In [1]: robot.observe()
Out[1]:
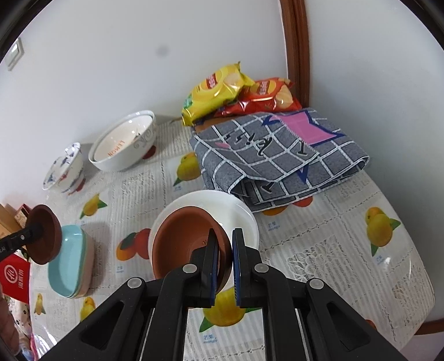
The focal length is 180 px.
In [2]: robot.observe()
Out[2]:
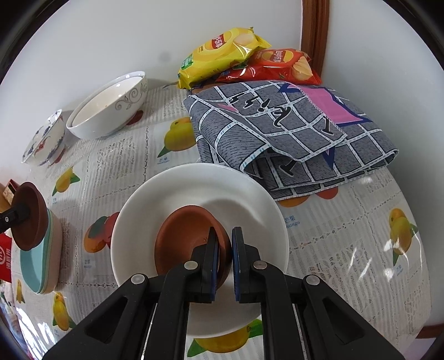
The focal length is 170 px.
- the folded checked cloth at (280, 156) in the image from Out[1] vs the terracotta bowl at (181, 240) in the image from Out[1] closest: the terracotta bowl
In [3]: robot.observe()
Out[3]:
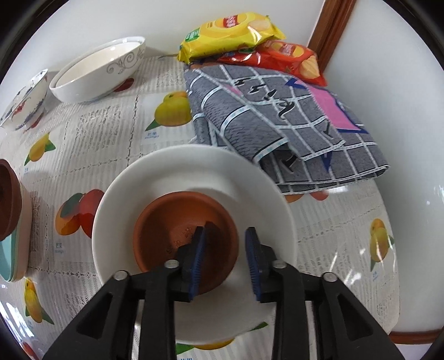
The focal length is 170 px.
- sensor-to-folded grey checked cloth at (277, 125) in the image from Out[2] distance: 189 mm
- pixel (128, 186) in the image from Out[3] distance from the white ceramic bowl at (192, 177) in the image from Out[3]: 44 mm
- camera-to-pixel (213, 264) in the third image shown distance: 103 mm
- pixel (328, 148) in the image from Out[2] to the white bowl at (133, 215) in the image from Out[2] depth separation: 45 mm
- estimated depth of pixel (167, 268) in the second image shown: 112 mm
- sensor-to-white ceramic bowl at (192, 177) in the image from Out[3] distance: 117 mm
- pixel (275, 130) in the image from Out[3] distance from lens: 107 mm
